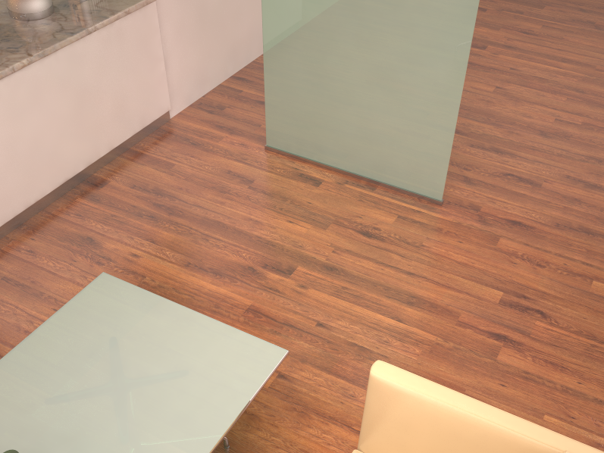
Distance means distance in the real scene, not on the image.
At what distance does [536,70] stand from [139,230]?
3.74 m

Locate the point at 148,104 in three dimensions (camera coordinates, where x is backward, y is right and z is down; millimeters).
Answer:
(-4817, -1064, -837)

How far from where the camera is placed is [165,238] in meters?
4.03

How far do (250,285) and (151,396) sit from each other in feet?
4.46

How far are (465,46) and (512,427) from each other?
232 cm

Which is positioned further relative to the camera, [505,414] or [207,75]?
[207,75]

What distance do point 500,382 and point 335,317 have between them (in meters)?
0.91

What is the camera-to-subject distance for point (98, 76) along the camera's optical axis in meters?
4.32

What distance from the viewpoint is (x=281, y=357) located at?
8.41ft

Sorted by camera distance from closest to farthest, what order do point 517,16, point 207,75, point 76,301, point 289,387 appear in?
point 76,301, point 289,387, point 207,75, point 517,16

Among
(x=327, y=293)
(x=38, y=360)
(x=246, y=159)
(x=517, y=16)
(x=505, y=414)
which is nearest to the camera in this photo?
(x=505, y=414)

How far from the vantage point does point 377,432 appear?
7.59 feet

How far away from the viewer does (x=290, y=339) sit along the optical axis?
339 cm

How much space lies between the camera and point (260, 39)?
5.93 meters

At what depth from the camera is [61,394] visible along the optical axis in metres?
2.42

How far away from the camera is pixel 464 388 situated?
3.14 meters

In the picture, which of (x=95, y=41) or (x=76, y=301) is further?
(x=95, y=41)

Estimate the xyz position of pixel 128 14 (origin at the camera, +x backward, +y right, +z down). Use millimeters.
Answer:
(-4408, -1079, -1307)

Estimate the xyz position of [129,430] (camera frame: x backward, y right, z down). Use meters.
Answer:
(-2.29, -0.61, 0.71)

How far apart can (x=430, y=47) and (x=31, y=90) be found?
7.29ft

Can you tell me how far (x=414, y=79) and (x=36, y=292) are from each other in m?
2.42

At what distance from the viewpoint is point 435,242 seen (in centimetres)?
402

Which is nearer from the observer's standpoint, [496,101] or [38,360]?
[38,360]
